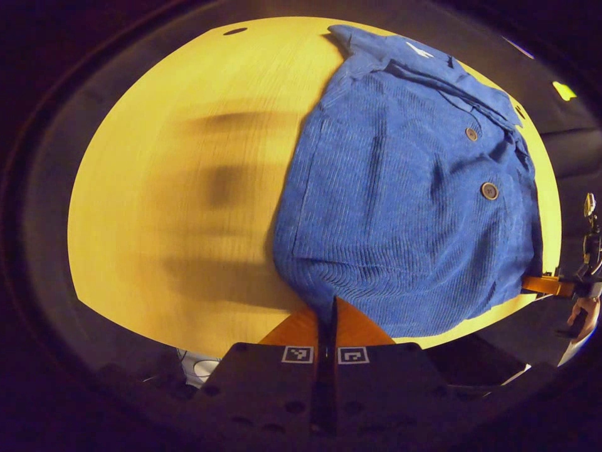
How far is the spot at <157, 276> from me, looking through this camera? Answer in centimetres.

16cm, roughly.

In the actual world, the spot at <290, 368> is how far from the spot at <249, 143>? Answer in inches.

My estimate is 7in.

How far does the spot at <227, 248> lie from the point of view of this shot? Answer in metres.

Roughly 0.16m from the viewpoint.

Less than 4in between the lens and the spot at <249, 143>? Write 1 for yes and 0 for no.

0

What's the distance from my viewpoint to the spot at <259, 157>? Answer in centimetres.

I'd estimate 16cm.

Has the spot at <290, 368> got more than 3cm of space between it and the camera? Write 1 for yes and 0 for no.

1

